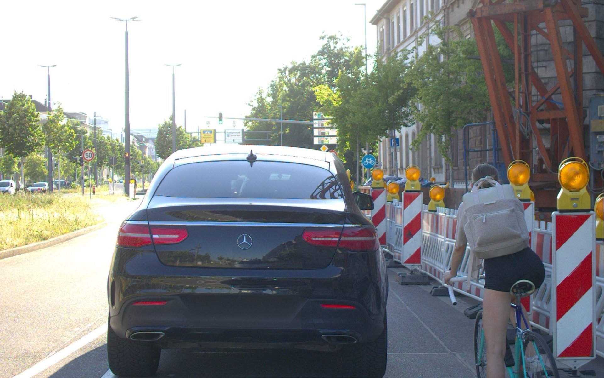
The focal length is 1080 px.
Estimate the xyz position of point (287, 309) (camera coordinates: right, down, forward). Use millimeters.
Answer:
(-79, 797, 6962)

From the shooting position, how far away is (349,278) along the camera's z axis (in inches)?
282

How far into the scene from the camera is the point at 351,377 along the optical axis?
7.80 m

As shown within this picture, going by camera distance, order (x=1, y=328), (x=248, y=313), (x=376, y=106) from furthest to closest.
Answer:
1. (x=376, y=106)
2. (x=1, y=328)
3. (x=248, y=313)

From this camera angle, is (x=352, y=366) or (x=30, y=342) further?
(x=30, y=342)

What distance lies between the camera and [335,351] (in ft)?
26.0

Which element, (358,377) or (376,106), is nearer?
(358,377)

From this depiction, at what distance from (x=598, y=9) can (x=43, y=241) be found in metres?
11.6

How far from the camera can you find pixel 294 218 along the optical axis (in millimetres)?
7060

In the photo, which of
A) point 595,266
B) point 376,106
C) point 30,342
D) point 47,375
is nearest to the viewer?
point 595,266

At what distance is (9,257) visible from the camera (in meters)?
18.4

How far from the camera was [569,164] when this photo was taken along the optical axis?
15725mm

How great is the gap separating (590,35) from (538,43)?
2.51 metres

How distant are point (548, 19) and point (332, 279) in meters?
9.92

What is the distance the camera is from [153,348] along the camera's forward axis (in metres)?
7.49

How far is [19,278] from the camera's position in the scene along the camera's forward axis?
15.4m

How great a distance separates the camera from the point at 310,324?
23.0 feet

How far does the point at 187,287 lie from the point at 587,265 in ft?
9.03

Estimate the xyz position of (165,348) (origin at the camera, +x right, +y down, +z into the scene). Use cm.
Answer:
(-98, 119, 791)

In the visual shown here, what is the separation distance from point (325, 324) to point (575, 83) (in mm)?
8909

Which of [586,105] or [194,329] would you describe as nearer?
[194,329]

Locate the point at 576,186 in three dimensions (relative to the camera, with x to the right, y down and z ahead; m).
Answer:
(4.14, 0.03, 16.14)

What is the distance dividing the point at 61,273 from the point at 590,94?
8.19 meters
